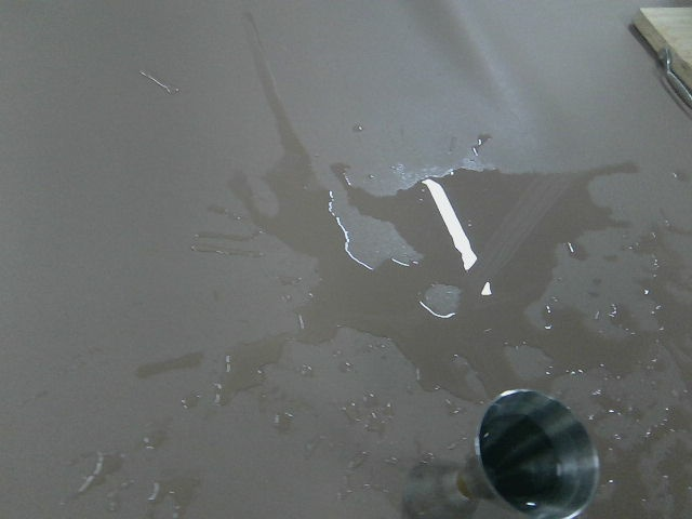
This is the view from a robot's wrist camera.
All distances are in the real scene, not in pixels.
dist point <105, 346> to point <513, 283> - 27 cm
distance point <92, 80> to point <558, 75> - 42 cm
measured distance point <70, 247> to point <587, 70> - 49 cm
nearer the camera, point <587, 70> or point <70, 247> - point <70, 247>
